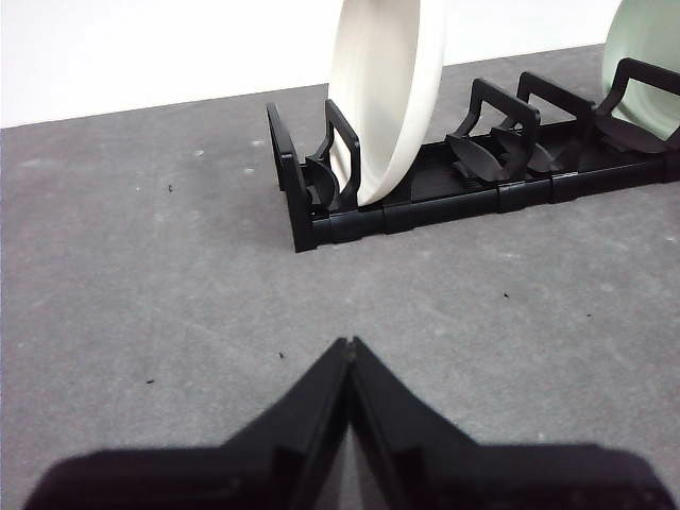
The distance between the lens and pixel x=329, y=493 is 0.097 metres.
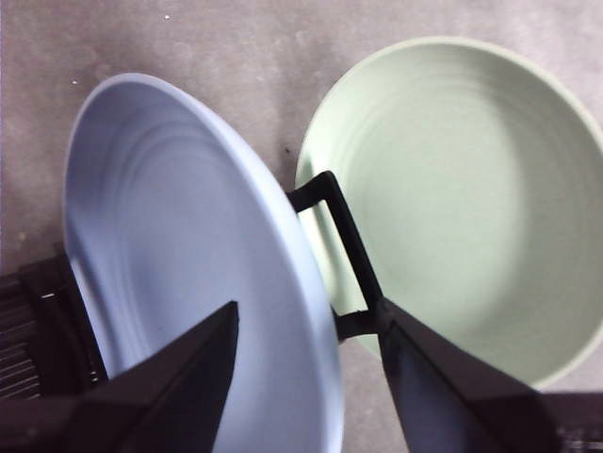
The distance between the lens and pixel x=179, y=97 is 0.145 metres.
